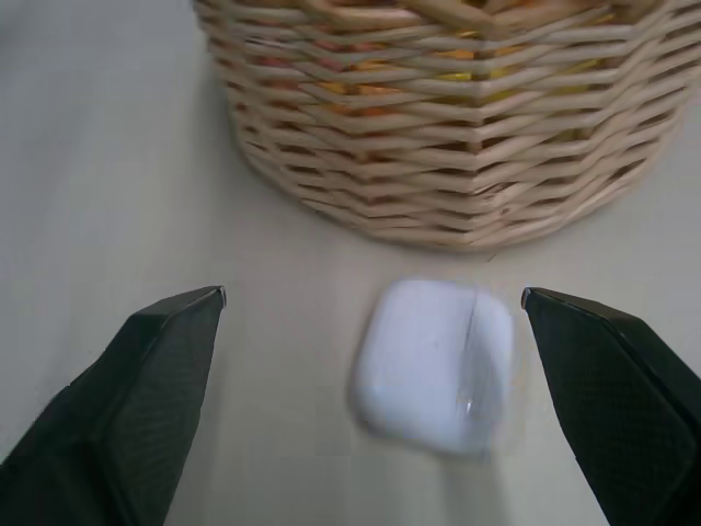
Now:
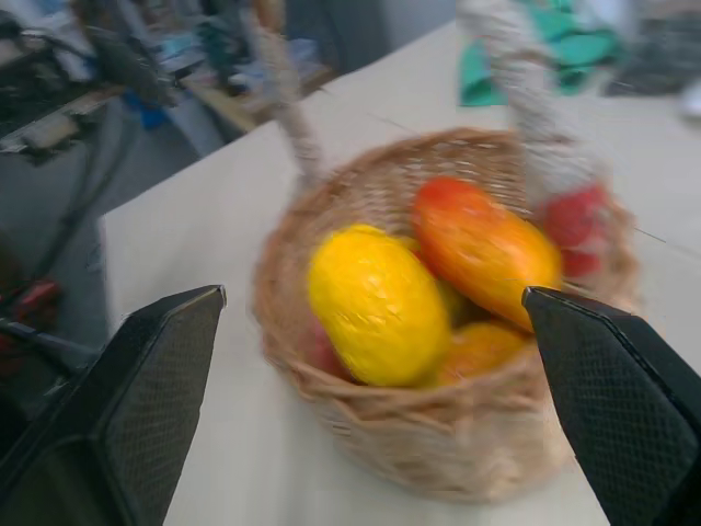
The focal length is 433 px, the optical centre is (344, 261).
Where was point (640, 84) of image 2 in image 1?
out of view
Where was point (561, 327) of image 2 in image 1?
on the gripper
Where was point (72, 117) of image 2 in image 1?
out of view
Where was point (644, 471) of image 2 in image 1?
on the gripper
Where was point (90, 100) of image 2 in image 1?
out of view
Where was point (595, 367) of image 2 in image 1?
on the gripper
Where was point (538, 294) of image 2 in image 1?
on the gripper
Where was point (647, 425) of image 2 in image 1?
on the gripper
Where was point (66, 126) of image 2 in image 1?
out of view
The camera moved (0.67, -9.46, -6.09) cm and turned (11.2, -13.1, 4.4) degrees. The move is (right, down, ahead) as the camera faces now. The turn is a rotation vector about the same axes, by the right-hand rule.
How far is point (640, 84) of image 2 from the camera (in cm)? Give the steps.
In image 1: out of view, so can't triangulate
Estimated depth ≈ 44.9 cm
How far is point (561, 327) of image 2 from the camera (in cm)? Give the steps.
In image 1: it moves with the camera, so can't triangulate
Estimated depth ≈ 8.6 cm
